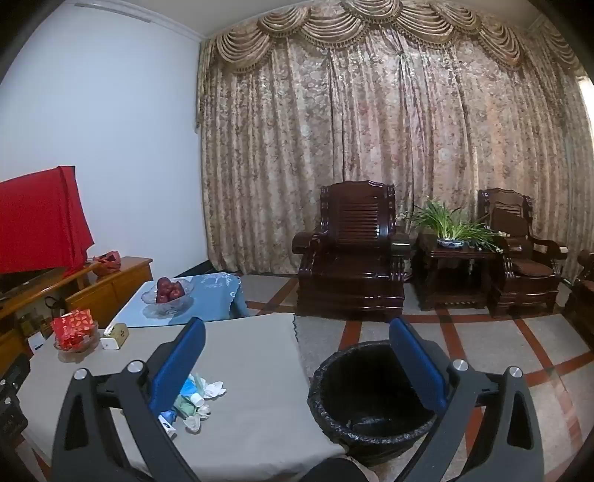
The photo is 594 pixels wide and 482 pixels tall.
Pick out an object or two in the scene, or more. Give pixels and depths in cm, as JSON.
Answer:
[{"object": "bin", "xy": [371, 404], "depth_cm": 56.1}, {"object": "tiled floor", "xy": [483, 341], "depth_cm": 103.7}]

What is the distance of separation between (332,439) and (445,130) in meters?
2.438

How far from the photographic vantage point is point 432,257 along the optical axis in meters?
1.464

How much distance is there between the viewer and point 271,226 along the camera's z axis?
2569 millimetres

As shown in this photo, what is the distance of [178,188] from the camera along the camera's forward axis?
2.358 meters

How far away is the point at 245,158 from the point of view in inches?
97.32

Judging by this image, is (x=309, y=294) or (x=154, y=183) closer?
(x=309, y=294)

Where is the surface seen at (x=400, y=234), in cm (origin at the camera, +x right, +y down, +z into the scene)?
(72.1, -5.0, 148.8)

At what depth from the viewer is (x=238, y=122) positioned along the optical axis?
7.905ft

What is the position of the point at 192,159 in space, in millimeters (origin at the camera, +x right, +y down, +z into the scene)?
(-1306, -1043, 2539)

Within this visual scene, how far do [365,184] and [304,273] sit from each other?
40.58 inches

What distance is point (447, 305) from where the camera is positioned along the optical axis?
1557 millimetres

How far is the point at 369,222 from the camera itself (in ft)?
6.569

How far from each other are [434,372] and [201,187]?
306.0 centimetres

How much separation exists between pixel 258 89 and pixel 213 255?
2175mm

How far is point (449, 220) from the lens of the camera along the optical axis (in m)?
1.541

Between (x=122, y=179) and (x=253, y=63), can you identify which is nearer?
(x=122, y=179)

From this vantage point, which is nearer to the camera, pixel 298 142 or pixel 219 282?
pixel 219 282
